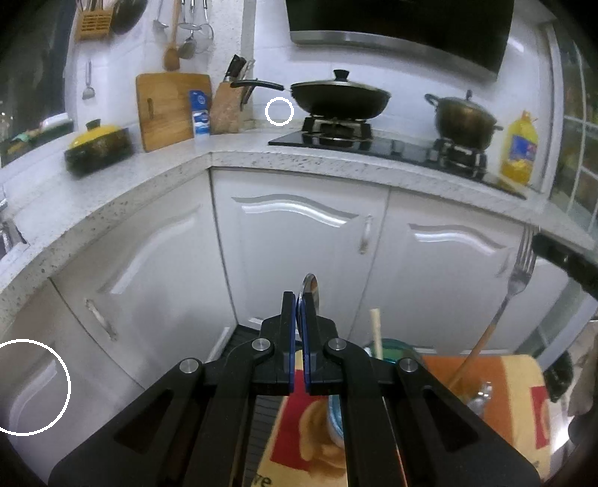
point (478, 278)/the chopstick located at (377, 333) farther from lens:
point (478, 278)
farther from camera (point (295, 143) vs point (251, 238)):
point (251, 238)
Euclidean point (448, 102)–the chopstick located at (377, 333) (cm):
73
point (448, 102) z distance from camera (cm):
50
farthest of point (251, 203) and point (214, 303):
point (214, 303)
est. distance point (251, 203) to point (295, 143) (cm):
19
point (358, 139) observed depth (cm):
65
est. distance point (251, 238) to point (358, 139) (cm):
45
